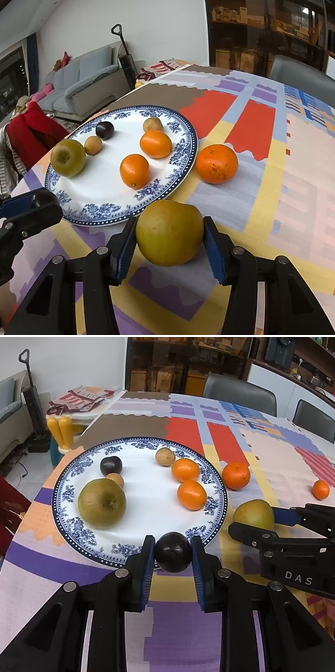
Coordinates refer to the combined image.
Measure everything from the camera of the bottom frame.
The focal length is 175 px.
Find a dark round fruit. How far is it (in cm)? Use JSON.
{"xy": [173, 552], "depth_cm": 10.3}
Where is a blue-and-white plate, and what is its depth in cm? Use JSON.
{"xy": [214, 485], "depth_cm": 22.1}
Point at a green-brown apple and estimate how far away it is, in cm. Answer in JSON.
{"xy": [101, 504], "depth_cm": 14.3}
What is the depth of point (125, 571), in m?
0.077
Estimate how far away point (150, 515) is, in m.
0.188
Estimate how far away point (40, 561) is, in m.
0.131
